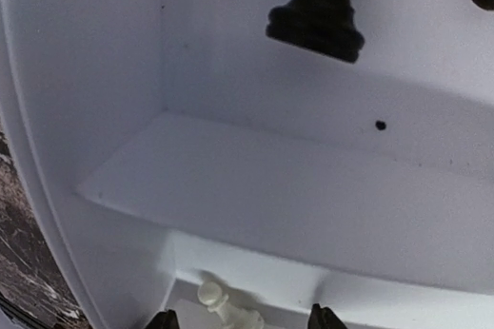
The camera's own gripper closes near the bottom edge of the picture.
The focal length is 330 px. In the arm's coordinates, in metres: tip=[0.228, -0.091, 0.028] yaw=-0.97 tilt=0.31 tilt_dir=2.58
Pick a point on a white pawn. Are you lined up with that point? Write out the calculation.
White pawn: at (241, 324)
Spot straight below the gripper: (253, 298)
Gap right in the picture ≈ -0.001 m
Gap up in the picture ≈ -0.007 m
Picture right, in the arm's axes = (cos(yaw), sin(yaw)) = (cos(-0.97), sin(-0.97)) = (0.565, -0.825)
Picture up, in the arm's axes = (-sin(yaw), cos(yaw)) = (0.825, 0.565)
Move = gap right * picture right + gap up * picture up = -0.001 * (0.565, -0.825) + (-0.007) * (0.825, 0.565) = (-0.006, -0.003) m
Target = tip + move = (0.228, -0.091) + (-0.006, -0.003) = (0.222, -0.094) m
Length of the move = sqrt((-0.006)^2 + (-0.003)^2) = 0.007 m
Lined up (within 0.02 m)? 0.007 < 0.02, so yes
